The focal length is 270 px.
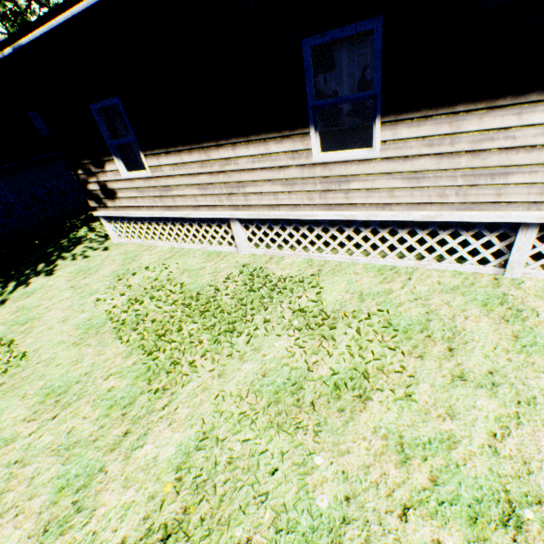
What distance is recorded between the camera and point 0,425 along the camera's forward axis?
3.71 m

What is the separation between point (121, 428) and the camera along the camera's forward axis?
334 centimetres

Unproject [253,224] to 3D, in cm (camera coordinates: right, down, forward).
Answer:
(-40, -104, 598)

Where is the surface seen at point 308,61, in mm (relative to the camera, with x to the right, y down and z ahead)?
(516, -2934, 3793)

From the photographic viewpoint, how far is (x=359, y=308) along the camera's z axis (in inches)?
167

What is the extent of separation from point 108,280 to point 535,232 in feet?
27.0

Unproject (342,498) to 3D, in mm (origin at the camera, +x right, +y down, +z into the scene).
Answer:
(624, 1993, 2393)

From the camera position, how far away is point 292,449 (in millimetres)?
2795

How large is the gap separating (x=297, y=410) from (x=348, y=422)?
567 millimetres

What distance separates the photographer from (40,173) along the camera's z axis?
65.8 feet

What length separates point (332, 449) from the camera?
2.73 meters

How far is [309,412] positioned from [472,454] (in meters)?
1.52

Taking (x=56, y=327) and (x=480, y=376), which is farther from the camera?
(x=56, y=327)

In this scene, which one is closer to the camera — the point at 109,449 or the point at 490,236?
the point at 109,449

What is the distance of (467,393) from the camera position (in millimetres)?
2928

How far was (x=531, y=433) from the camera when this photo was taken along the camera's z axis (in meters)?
2.53

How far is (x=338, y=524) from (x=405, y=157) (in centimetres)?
434

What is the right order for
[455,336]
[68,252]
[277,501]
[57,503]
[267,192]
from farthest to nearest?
[68,252] → [267,192] → [455,336] → [57,503] → [277,501]

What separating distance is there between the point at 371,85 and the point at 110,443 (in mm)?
14478

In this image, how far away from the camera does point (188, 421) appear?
326 centimetres

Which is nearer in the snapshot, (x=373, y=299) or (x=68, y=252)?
(x=373, y=299)

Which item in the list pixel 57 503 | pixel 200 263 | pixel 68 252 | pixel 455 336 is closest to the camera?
pixel 57 503

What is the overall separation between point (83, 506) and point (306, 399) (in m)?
2.48
